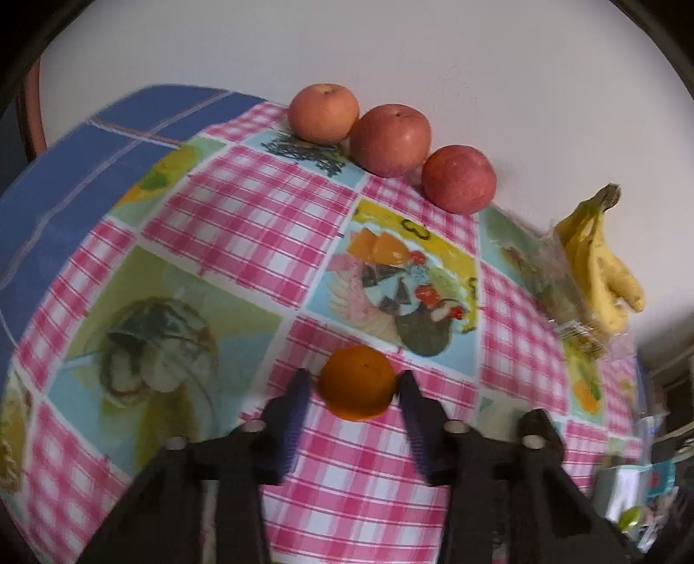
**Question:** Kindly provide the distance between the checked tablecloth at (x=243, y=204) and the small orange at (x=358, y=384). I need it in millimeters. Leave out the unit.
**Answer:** 139

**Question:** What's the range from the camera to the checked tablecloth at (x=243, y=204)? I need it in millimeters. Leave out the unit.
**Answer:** 162

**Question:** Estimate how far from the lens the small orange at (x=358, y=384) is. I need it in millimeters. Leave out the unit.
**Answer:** 107

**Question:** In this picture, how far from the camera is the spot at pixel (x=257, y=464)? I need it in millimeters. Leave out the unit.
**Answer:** 63

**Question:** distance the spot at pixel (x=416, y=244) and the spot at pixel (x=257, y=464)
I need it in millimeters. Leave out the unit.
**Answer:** 180

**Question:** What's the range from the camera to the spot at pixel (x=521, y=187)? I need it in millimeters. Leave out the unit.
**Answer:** 272

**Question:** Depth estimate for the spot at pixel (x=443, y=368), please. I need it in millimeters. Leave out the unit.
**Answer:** 153

